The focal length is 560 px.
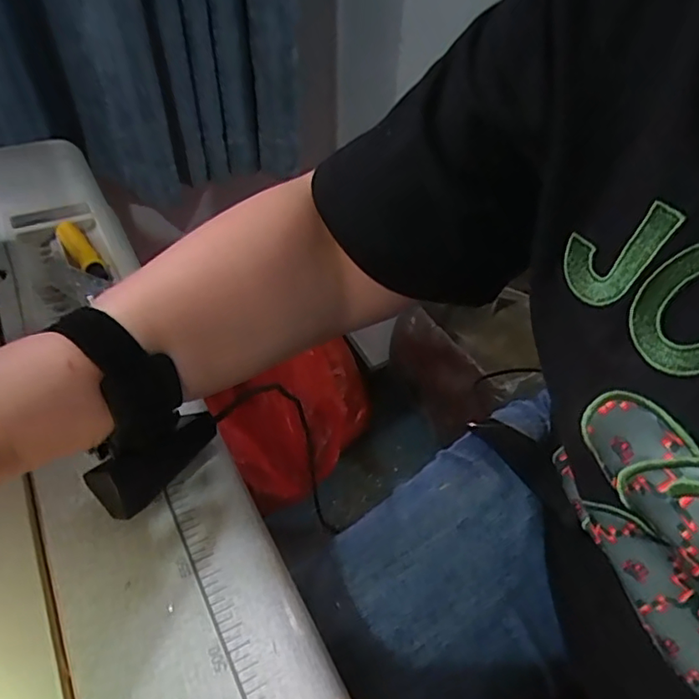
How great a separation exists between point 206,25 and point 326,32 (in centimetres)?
24.4

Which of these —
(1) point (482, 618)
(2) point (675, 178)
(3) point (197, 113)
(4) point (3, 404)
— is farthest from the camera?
(3) point (197, 113)

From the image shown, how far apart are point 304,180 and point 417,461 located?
940 millimetres

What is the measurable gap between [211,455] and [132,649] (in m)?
0.12

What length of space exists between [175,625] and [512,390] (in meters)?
0.82

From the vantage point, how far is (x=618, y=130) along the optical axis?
0.22 metres

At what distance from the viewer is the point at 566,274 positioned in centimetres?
25.7

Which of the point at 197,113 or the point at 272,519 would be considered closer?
the point at 197,113

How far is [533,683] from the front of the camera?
425 millimetres

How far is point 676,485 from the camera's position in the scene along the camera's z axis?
0.23 meters

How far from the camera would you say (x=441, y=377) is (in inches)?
42.01

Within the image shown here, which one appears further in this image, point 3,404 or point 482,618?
point 482,618

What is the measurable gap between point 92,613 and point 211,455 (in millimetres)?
108

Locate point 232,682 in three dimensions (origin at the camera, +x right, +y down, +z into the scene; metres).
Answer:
(-0.055, 0.155, 0.263)

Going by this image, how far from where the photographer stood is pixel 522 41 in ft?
0.78

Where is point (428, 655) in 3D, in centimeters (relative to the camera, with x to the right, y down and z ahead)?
(5.4, 20.8, 38.3)

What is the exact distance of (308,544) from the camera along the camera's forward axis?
1.11m

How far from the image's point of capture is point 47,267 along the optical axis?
49.9 centimetres

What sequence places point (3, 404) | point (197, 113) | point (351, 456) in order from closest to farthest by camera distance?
1. point (3, 404)
2. point (197, 113)
3. point (351, 456)

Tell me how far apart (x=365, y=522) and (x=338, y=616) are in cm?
9.3

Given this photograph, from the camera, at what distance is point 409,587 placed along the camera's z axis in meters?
0.40

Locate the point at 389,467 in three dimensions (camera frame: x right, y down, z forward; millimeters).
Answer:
(86, 255, 1216)
